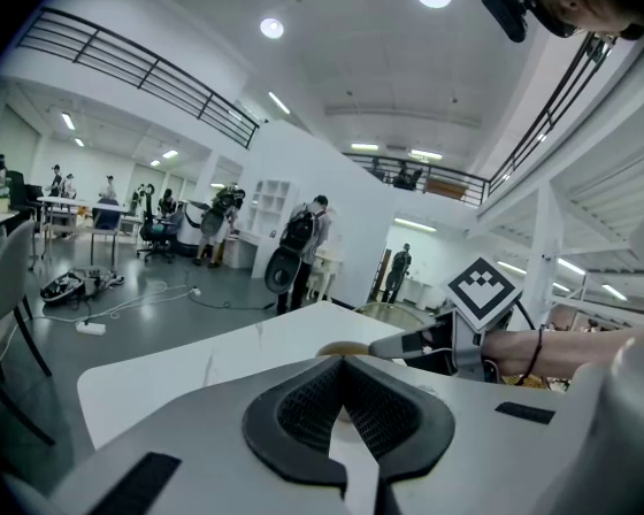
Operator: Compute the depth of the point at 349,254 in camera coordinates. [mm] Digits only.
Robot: 2833
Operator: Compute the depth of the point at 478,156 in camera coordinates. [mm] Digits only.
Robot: 4059
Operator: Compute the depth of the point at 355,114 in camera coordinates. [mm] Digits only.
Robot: 5390
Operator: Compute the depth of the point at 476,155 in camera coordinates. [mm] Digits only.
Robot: 4338
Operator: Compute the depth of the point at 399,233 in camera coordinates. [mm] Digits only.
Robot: 4812
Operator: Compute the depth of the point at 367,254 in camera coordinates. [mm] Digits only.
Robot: 2716
